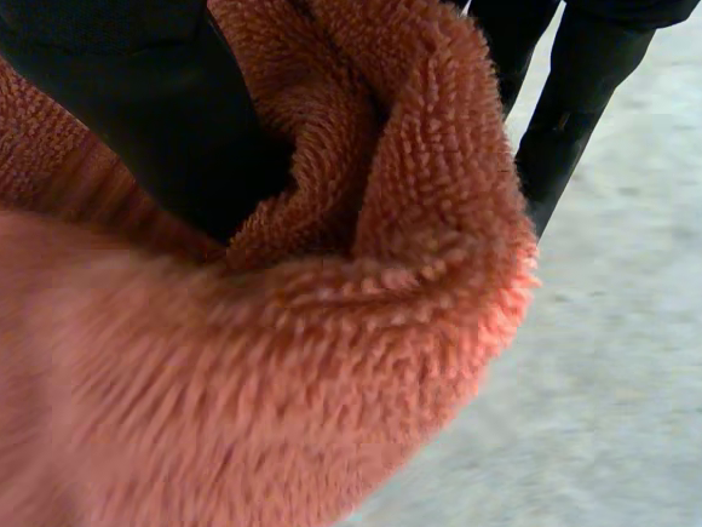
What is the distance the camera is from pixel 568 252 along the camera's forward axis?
0.538 meters

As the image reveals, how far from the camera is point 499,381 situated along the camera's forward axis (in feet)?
1.688

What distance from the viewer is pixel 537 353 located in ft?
1.696

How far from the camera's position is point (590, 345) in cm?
51.3

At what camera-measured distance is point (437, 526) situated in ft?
1.604

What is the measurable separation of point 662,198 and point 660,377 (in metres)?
0.203

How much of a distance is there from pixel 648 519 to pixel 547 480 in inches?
4.02

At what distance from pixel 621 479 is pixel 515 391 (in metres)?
0.134

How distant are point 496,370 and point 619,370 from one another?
0.130 metres

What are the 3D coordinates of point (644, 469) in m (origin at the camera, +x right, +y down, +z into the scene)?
(0.302, 0.212, 0.481)

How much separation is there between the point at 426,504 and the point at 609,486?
18.8cm

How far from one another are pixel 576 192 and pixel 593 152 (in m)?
0.056

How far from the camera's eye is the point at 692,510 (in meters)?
0.469

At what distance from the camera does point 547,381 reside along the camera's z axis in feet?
1.672

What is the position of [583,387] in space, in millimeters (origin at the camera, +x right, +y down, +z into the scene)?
(250, 133, 505)

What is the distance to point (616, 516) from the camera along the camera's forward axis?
47.4cm

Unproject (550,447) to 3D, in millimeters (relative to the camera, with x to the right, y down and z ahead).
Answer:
(209, 194, 495)

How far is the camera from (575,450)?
492 millimetres
